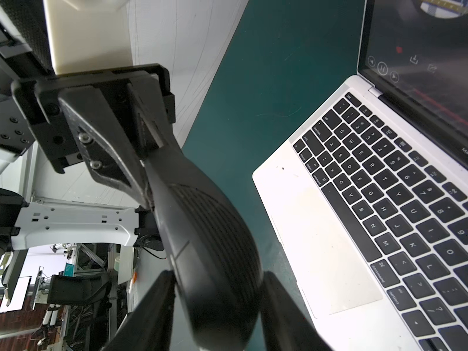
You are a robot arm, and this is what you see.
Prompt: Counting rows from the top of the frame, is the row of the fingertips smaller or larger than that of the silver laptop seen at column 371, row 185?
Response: larger

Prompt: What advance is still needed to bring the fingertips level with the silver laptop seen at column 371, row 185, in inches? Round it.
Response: 5 inches

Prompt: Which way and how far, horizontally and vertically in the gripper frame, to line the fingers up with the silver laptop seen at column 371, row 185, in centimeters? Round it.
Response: right by 19 centimeters; down by 3 centimeters

